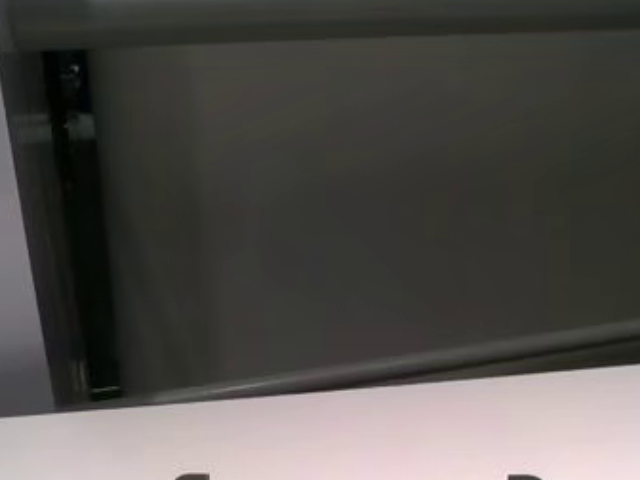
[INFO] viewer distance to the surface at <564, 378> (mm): 465
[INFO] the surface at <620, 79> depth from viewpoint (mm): 930
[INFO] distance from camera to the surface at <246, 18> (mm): 609
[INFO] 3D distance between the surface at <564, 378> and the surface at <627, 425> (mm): 61
